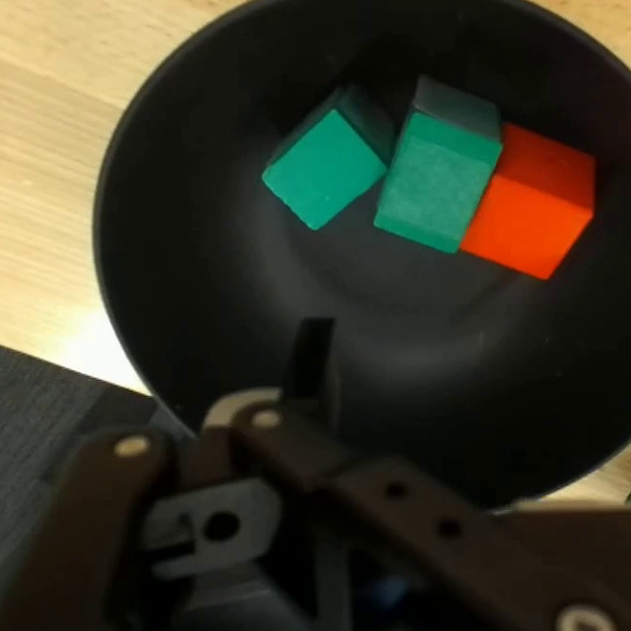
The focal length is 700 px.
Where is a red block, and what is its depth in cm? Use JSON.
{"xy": [533, 215], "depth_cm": 20.6}
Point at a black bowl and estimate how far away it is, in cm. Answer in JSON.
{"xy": [390, 322], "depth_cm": 26.8}
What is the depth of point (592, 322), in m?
0.239
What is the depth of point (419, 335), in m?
0.268
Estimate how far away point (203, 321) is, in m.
0.239
